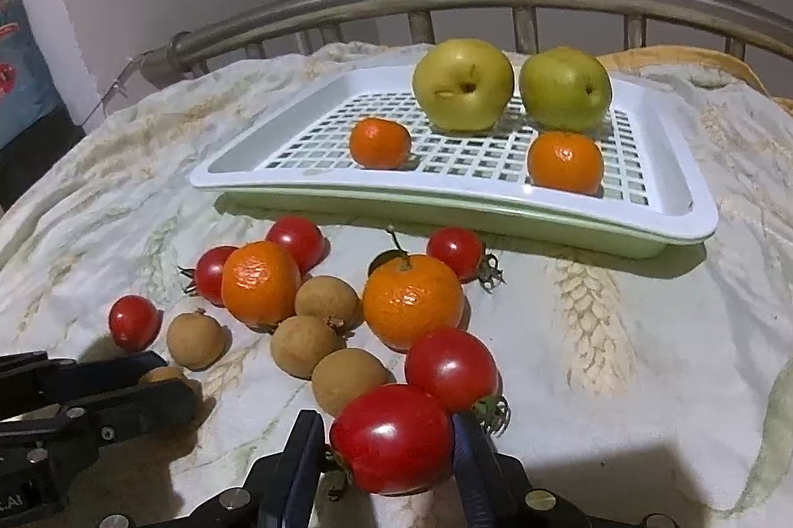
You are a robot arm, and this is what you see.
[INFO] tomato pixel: (391, 438)
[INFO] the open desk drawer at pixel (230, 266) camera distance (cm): not in this picture
